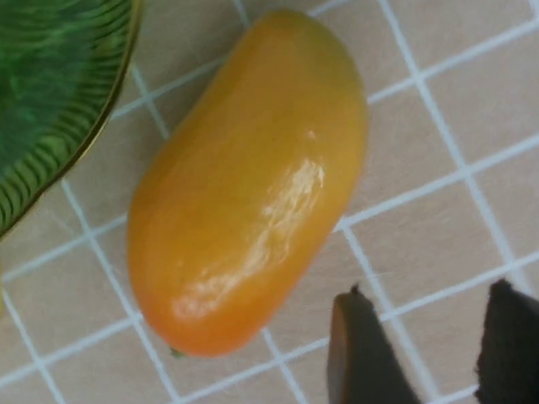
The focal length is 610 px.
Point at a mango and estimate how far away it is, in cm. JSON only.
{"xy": [248, 188], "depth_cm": 19.8}
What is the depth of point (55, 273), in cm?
26.6
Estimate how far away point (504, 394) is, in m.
0.101
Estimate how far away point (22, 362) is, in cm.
27.6
